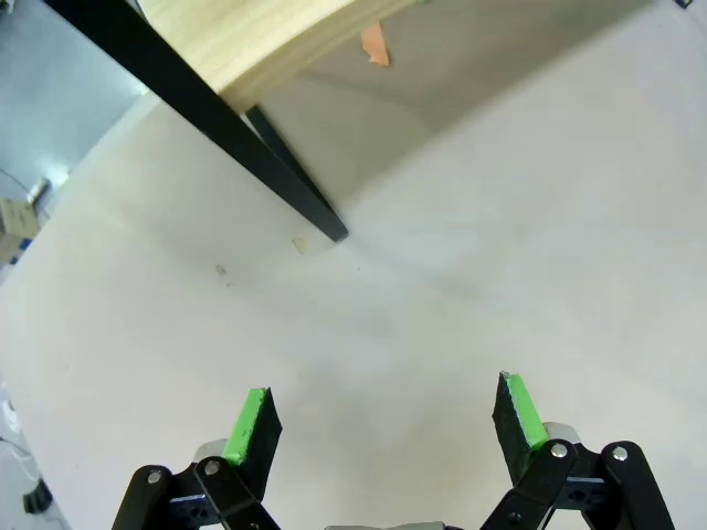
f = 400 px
1. Seen from the camera, which is farther off, pixel 275,248 or pixel 71,87?
pixel 71,87
2. What's the distance to the orange scrap at 376,44 from the camera position? Measure in mm. No need to be exact.
272
3. Can you tell how far pixel 94,219 is from the camera? Measure in mm. No need to be exact.
301
4. What distance is pixel 248,364 from the camera at? Measure in mm. No need to be exact.
256
5. Say whether pixel 106,440 sits closer to the lens than pixel 590,414 does. True or false?
False
6. Distance between pixel 248,364 and the orange scrap at 376,44 please
Measure in mm. No need to be exact.
251
7. So how far away from us is pixel 368,150 in this picture? Measure in mm. No need to be exact.
260
